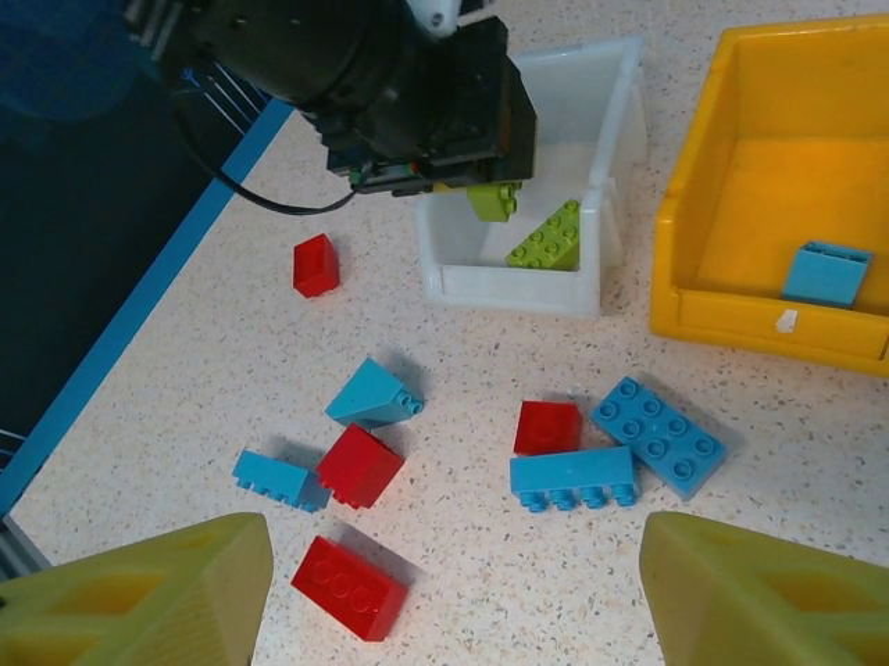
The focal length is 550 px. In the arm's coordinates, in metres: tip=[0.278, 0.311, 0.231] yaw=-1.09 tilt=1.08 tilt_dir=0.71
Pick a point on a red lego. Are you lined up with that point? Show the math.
Red lego: pixel (347, 586)
Spot straight below the gripper: (634, 634)
Gap right in the picture ≈ -0.150 m
Gap up in the picture ≈ 0.029 m
Picture right, in the arm's axes = (cos(yaw), sin(yaw)) = (cos(-1.09), sin(-1.09)) = (0.462, -0.887)
Picture up, in the arm's axes = (-sin(yaw), cos(yaw)) = (0.887, 0.462)
Move = gap right × picture right + gap up × picture up = -0.150 × (0.462, -0.887) + 0.029 × (0.887, 0.462) = (-0.044, 0.146) m
New position = tip + move = (0.278, 0.311) + (-0.044, 0.146) = (0.234, 0.457) m
Distance to move = √((-0.044)² + 0.146²) = 0.152 m
Lined up (within 0.02 m)? 0.152 ≥ 0.02, so no
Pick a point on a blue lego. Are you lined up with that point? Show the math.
Blue lego: pixel (664, 440)
Spot straight below the gripper: (634, 634)
Gap right in the picture ≈ 0.034 m
Gap up in the picture ≈ 0.086 m
Picture right, in the arm's axes = (cos(yaw), sin(yaw)) = (cos(-1.09), sin(-1.09)) = (0.462, -0.887)
Picture up, in the arm's axes = (-sin(yaw), cos(yaw)) = (0.887, 0.462)
Move = gap right × picture right + gap up × picture up = 0.034 × (0.462, -0.887) + 0.086 × (0.887, 0.462) = (0.092, 0.010) m
New position = tip + move = (0.278, 0.311) + (0.092, 0.010) = (0.370, 0.321) m
Distance to move = √(0.092² + 0.010²) = 0.093 m
Lined up (within 0.02 m)? 0.093 ≥ 0.02, so no
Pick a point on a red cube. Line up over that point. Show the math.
Red cube: pixel (550, 426)
Spot straight below the gripper: (634, 634)
Gap right in the picture ≈ -0.024 m
Gap up in the picture ≈ 0.104 m
Picture right, in the arm's axes = (cos(yaw), sin(yaw)) = (cos(-1.09), sin(-1.09)) = (0.462, -0.887)
Picture up, in the arm's axes = (-sin(yaw), cos(yaw)) = (0.887, 0.462)
Move = gap right × picture right + gap up × picture up = -0.024 × (0.462, -0.887) + 0.104 × (0.887, 0.462) = (0.081, 0.069) m
New position = tip + move = (0.278, 0.311) + (0.081, 0.069) = (0.359, 0.380) m
Distance to move = √(0.081² + 0.069²) = 0.106 m
Lined up before moving (within 0.02 m)? 0.106 ≥ 0.02, so no
